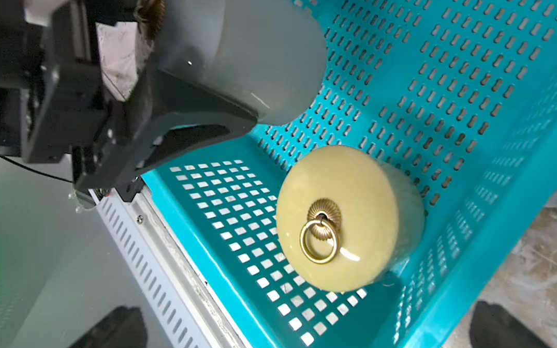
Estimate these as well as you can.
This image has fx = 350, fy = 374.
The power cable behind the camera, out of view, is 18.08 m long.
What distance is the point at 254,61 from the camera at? 16.9 centimeters
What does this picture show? A black gripper is near a greyish rounded object above a perforated basket, which holds a round container with a ring on its top.
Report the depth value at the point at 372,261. 19.9 centimeters
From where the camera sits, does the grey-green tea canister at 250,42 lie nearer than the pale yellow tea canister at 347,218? yes
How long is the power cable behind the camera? 18.08 m
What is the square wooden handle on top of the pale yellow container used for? The handle isn't square or wooden; it's a round, brass-coloured metal ring.
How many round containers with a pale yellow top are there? There is one.
